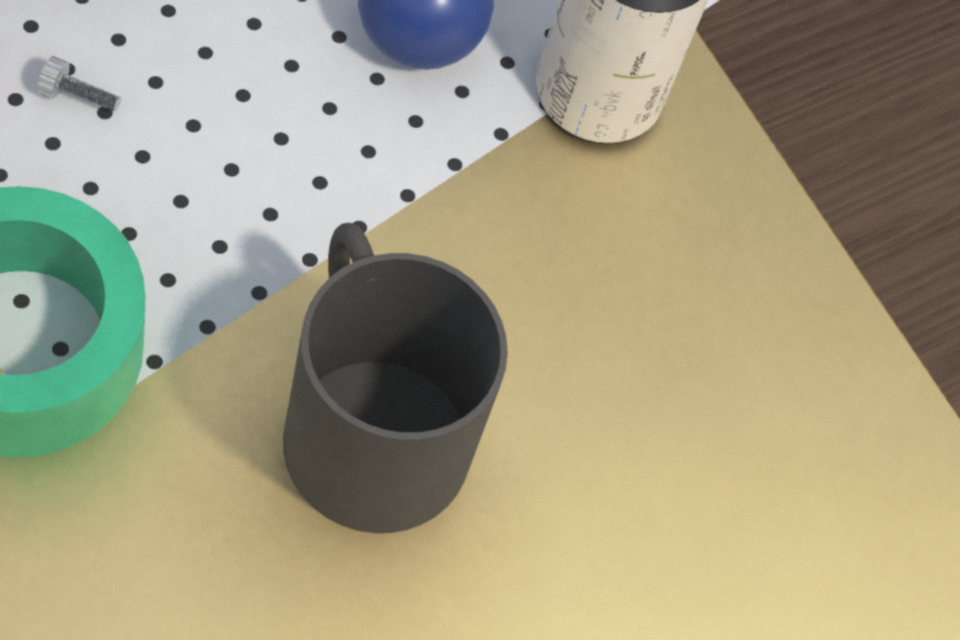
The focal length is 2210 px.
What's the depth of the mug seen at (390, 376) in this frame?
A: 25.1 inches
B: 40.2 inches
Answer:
B
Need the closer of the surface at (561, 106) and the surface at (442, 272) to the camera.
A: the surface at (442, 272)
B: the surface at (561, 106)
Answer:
A
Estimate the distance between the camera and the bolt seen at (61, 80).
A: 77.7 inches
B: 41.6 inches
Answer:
B
